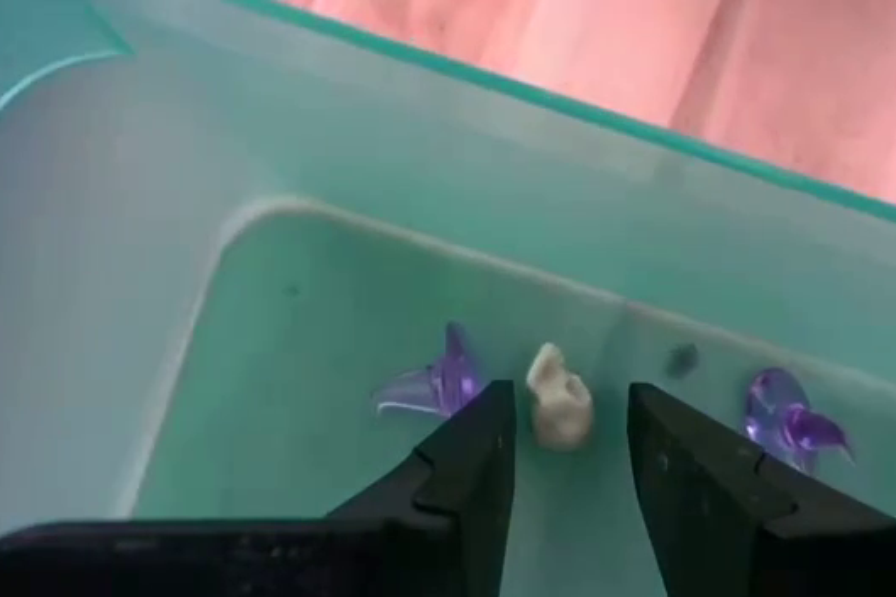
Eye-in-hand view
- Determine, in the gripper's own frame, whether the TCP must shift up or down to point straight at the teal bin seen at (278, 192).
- up
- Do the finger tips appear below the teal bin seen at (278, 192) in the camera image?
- yes
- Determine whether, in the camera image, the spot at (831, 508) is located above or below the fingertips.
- below
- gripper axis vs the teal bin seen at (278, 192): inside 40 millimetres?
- no
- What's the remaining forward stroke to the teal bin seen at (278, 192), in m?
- 0.015 metres
